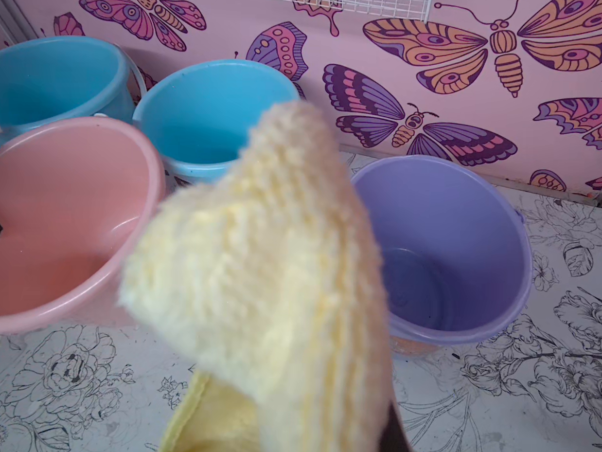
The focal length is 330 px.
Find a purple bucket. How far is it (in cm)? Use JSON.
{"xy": [450, 240], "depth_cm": 45.6}
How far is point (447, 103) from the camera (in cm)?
57.3
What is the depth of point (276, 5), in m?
0.528
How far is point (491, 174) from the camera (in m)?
0.651
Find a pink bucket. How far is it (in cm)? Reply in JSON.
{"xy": [51, 220], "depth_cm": 39.2}
